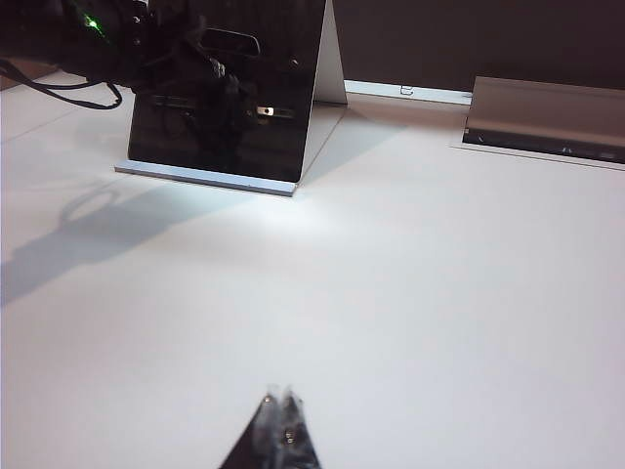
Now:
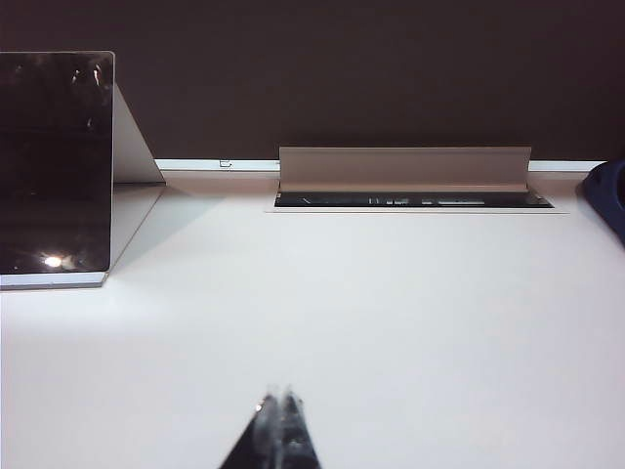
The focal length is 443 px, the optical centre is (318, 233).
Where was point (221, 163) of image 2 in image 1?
[402, 90]
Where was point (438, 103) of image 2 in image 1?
out of view
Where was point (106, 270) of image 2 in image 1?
[296, 181]
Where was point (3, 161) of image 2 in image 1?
[218, 63]
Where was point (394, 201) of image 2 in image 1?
[608, 155]
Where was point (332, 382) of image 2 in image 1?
[533, 342]
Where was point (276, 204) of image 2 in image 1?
[464, 140]
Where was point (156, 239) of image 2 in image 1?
[340, 160]
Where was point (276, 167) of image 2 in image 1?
[465, 100]
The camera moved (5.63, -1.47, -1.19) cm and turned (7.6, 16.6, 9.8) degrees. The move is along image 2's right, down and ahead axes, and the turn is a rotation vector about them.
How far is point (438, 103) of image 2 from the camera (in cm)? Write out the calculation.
Match in image 1: out of view, so can't triangulate
Depth by eye ≈ 66.5 cm
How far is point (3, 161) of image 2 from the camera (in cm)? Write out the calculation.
Match in image 1: (218, 63)
Lens distortion: small
With the camera's turn undone = (218, 63) rotated by (-7.6, -16.6, -9.8) degrees = (51, 143)
Shift in x = 51 - 3 = 48 px
Pixels from centre = 51 - 318 = -267 px
Depth = (focal length · move right - pixels from centre · move ahead) / shift = (443 · 5.63 - (-267) · (-1.19)) / 48 = (2494.09 - 317.73) / 48 = 2176.36 / 48 = 45.3 cm
